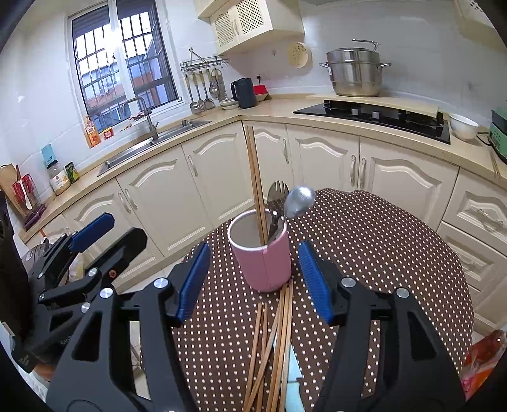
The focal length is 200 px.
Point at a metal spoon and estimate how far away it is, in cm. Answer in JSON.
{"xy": [300, 199], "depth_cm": 24.5}
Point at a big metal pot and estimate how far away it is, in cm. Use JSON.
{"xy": [354, 69], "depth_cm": 66.6}
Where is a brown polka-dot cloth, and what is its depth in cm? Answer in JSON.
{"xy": [377, 243], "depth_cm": 30.5}
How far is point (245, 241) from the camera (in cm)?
29.2
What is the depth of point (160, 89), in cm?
138.4
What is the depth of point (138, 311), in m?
0.062
